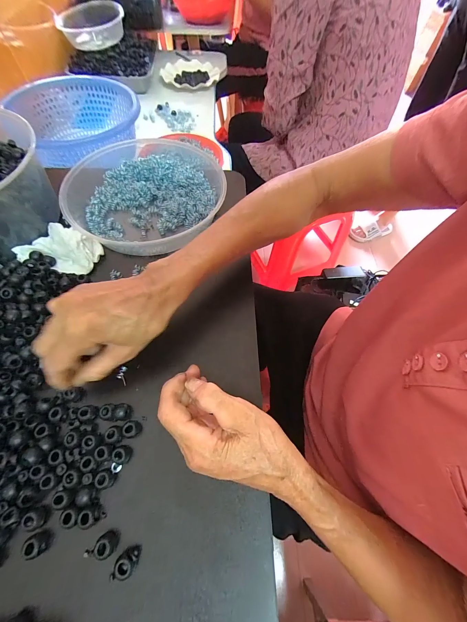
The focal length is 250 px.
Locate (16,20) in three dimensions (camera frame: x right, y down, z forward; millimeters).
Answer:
(-703, -943, 798)

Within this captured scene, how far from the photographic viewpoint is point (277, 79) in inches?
23.18

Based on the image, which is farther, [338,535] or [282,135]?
[282,135]

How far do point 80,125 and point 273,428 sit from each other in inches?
34.29

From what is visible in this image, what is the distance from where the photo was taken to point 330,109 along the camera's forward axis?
59.0 cm

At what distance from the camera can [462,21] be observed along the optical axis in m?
0.875

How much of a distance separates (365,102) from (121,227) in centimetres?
63.0

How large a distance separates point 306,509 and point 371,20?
812 mm

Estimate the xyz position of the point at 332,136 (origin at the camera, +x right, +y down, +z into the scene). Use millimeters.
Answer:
(250, -439, 620)

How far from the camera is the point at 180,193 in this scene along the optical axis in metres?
0.393

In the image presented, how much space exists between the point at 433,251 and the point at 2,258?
478mm

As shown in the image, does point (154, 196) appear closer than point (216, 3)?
Yes

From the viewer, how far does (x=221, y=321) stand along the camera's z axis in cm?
37.0

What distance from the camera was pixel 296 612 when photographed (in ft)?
2.553

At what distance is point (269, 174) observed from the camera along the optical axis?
29.03 inches

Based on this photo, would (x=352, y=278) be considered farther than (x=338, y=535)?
Yes

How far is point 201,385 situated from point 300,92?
742 mm

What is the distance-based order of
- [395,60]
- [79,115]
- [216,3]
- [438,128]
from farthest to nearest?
[216,3]
[79,115]
[395,60]
[438,128]

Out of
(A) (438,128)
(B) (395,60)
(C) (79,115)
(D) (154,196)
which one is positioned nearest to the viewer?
(A) (438,128)

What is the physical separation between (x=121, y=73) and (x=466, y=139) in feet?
3.189

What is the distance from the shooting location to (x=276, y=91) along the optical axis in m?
0.604

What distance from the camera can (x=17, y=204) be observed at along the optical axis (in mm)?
299

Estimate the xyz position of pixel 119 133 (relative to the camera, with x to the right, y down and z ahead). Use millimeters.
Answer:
(-231, -361, 500)
